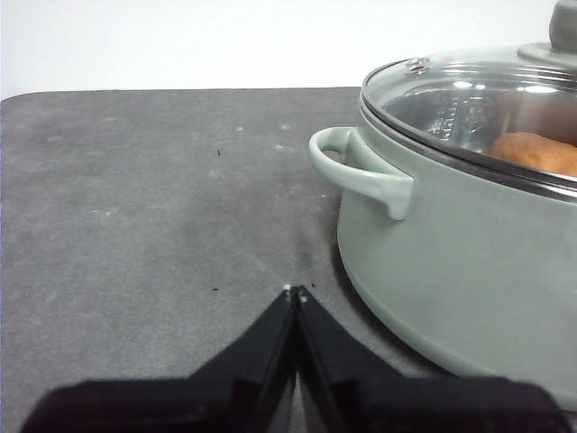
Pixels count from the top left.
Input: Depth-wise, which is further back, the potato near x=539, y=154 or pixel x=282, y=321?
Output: Looks like the potato near x=539, y=154.
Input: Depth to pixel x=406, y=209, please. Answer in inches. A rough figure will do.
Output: It's 8in away.
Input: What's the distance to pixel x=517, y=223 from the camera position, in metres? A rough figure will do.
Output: The depth is 0.17m.
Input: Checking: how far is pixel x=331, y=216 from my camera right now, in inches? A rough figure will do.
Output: It's roughly 15in from the lens.
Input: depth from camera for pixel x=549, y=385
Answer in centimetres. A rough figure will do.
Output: The depth is 19cm.
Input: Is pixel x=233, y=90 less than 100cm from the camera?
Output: Yep
